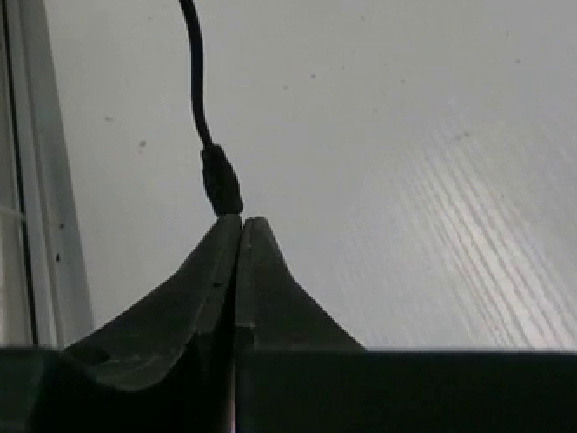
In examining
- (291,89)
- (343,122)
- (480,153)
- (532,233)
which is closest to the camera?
(532,233)

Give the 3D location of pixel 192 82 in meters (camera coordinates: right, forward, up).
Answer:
(-0.051, 0.354, 0.071)

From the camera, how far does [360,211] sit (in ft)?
0.939

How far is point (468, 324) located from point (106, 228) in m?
0.179

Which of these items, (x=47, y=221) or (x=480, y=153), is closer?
(x=480, y=153)

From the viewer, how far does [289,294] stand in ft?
0.326

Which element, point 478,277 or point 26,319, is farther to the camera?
point 26,319

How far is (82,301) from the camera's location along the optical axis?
32.9cm

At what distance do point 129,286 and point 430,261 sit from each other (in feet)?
0.451

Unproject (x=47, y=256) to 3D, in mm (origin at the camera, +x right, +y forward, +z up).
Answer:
(-126, 358, -21)

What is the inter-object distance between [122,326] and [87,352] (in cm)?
1.2

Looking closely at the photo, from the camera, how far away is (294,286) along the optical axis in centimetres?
10.3

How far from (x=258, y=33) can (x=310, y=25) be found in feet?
0.098

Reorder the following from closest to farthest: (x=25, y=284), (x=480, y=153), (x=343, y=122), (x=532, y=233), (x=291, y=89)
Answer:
(x=532, y=233)
(x=480, y=153)
(x=343, y=122)
(x=291, y=89)
(x=25, y=284)

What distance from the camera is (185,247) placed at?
314 millimetres

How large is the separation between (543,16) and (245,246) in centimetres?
22.5

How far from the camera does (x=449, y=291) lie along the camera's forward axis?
0.258 meters

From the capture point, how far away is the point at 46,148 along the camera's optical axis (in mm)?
398

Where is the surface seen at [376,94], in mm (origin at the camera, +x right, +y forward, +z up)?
(40, 309, 56)

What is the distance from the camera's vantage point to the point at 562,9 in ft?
0.948

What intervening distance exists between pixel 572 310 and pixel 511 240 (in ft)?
0.107

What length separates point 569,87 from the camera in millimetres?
273
